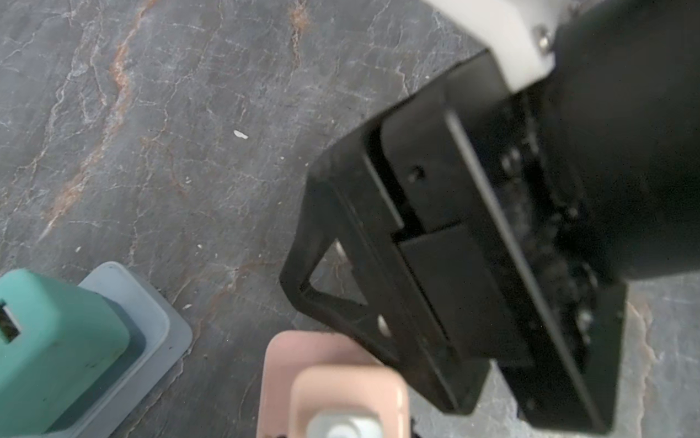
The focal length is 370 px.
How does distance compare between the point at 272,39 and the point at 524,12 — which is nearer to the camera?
the point at 524,12

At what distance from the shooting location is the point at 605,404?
0.235 ft

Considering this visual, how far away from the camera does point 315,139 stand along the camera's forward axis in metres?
0.206

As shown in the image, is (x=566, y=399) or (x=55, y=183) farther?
(x=55, y=183)

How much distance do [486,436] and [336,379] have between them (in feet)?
0.348

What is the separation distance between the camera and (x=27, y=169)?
0.670 ft

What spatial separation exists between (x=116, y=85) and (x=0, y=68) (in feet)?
0.259

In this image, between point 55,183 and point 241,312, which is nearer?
point 241,312

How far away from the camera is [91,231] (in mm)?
189

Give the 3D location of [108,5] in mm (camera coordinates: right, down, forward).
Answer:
(-159, -130, 249)

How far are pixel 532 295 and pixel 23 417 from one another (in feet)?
0.463

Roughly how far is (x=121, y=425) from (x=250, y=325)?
0.066 metres

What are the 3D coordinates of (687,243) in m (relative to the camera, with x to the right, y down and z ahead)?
(0.058, 0.004, 0.064)

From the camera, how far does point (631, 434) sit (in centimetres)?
14.8

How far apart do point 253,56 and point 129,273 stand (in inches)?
5.50

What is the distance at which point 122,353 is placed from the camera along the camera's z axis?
12.7 cm

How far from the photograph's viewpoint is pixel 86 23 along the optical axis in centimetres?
24.4

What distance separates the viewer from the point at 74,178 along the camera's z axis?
20.1 centimetres

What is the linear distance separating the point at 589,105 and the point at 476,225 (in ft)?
0.093

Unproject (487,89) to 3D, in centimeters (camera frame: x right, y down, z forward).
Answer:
(2.4, -2.1, 6.8)

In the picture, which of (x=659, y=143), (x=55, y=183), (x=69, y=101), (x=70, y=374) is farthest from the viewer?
(x=69, y=101)

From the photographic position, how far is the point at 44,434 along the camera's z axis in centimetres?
12.9

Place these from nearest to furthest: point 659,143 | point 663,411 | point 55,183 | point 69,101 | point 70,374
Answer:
1. point 659,143
2. point 70,374
3. point 663,411
4. point 55,183
5. point 69,101
